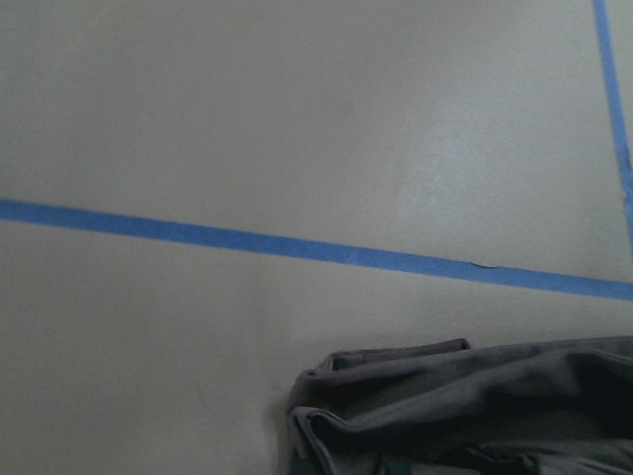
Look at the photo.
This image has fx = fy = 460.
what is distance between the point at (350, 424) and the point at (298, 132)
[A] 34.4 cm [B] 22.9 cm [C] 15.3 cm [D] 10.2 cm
C
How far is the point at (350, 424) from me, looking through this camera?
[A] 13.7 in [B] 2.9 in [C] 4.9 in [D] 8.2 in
D
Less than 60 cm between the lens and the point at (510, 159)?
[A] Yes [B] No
A
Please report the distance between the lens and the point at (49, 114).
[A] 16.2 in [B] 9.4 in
B
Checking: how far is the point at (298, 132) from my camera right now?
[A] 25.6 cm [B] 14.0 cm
A
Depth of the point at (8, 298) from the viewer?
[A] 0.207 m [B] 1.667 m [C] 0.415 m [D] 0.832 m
A
